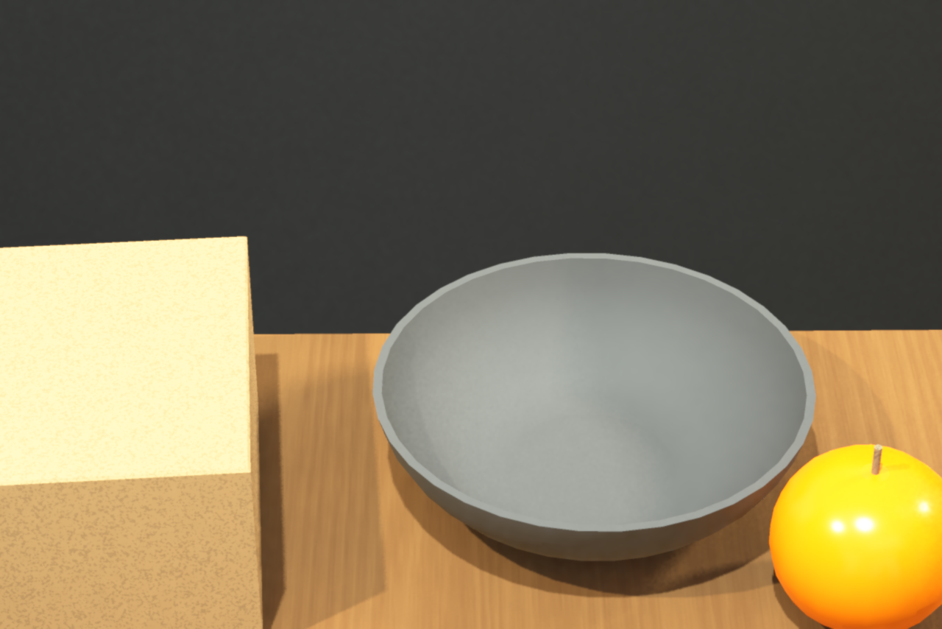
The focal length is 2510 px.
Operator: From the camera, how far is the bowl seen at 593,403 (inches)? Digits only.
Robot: 34.7
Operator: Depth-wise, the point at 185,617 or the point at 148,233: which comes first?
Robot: point at 185,617
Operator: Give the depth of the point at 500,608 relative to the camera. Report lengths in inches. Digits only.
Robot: 31.7
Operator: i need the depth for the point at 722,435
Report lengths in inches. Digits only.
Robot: 33.9
